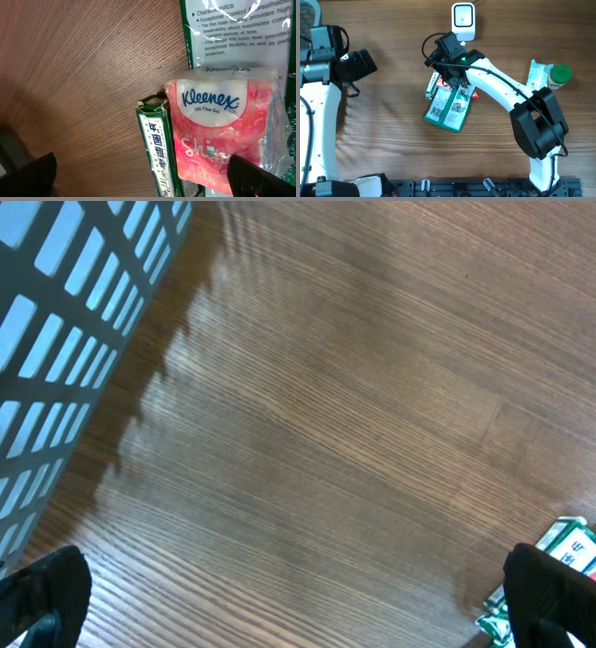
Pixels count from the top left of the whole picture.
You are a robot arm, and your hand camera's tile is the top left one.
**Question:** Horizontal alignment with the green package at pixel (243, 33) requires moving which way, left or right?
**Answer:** right

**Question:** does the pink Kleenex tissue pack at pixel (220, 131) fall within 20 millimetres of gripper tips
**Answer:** nope

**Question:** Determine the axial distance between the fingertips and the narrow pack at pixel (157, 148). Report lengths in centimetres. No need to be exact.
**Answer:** 4 centimetres

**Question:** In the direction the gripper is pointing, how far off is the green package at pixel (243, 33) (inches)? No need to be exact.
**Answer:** 1 inch

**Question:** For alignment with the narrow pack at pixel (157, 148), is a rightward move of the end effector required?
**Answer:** yep

